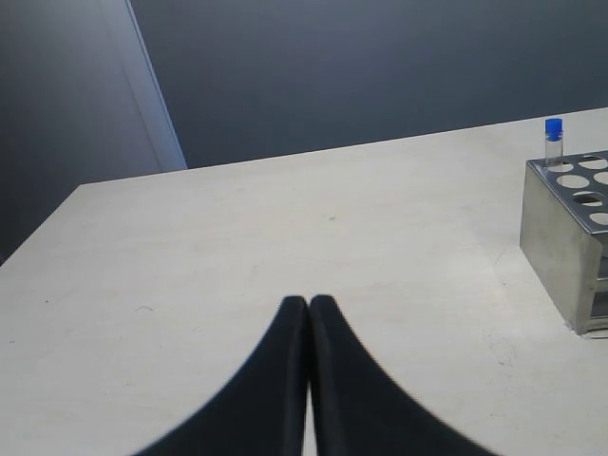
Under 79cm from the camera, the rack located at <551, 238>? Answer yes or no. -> yes
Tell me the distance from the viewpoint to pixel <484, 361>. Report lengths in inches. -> 13.3in, roughly.
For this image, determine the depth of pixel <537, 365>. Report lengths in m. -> I'd say 0.327m.
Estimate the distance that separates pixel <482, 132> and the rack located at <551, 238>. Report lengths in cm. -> I'd say 35.1cm.
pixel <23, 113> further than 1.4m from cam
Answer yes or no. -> no
